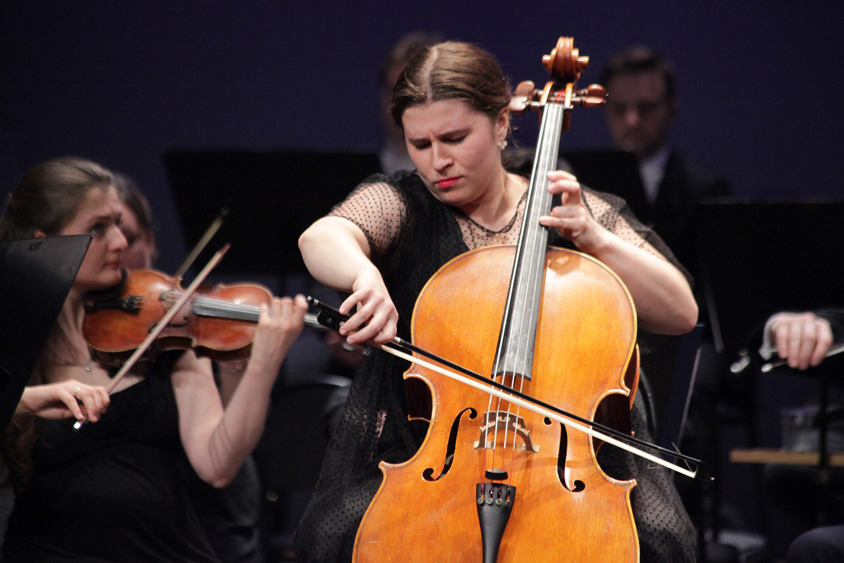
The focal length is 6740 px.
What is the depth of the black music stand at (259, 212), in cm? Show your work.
Edge pixels: (164, 166), (380, 170)
Physical size ≈ 38.1 cm
Apparent size = √((380 - 164)² + (170 - 166)²) = 216 px
Depth = focal length · physical size / apparent size = 6740 · 38.1 / 216 = 1188.9 cm
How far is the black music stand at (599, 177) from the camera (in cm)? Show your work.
Edge pixels: (560, 155), (645, 197)
Physical size ≈ 16.6 cm
Apparent size = √((645 - 560)² + (197 - 155)²) = 95 px
Depth = focal length · physical size / apparent size = 6740 · 16.6 / 95 = 1177.7 cm
